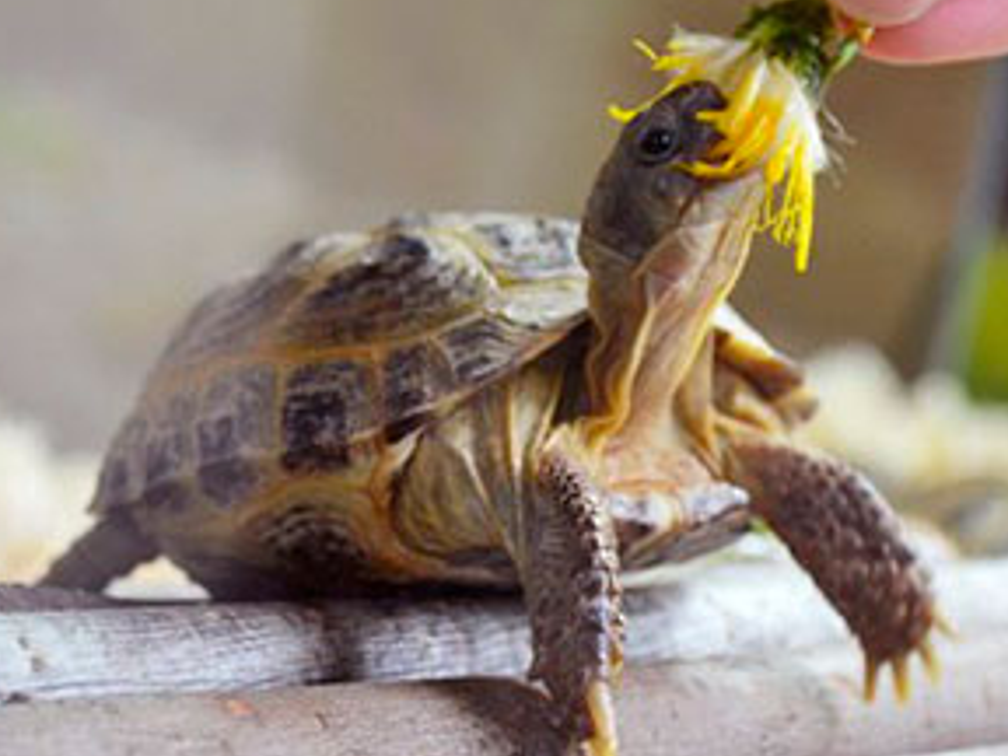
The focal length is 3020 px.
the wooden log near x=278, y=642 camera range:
29.0 centimetres
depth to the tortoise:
30.0 centimetres
